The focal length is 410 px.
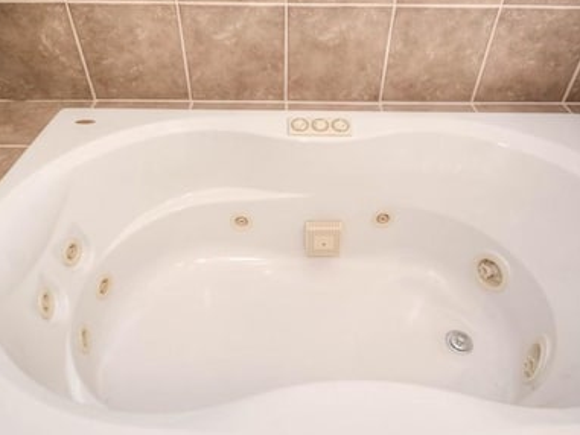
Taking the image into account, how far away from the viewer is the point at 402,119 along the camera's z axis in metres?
1.10

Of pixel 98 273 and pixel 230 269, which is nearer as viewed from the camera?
pixel 98 273

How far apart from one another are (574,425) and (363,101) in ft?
2.85

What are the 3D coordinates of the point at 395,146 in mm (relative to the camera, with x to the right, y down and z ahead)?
(285, -195, 1108)

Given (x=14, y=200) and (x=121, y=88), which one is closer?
(x=14, y=200)

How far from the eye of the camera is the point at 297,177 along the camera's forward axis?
1.15 m

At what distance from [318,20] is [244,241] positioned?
66 centimetres

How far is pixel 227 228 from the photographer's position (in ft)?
4.08

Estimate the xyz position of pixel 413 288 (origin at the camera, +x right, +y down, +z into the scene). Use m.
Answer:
(0.36, 0.20, 1.24)

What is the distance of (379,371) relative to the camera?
3.52ft

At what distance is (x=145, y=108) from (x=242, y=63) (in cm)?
31

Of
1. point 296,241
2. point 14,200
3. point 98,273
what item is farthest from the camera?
point 296,241

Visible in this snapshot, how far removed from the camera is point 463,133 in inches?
43.0

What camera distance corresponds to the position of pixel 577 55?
108 cm

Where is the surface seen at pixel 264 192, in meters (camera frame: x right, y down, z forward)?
(-0.07, -0.08, 1.19)

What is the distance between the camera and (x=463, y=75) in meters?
1.12

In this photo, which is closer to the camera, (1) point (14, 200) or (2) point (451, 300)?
(1) point (14, 200)

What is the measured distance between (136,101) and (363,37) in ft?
2.17

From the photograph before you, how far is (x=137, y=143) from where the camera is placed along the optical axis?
1.07 metres

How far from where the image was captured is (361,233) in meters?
1.24

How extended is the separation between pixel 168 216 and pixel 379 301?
25.6 inches

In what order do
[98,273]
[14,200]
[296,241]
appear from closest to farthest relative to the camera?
1. [14,200]
2. [98,273]
3. [296,241]

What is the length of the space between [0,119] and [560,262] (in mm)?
1498
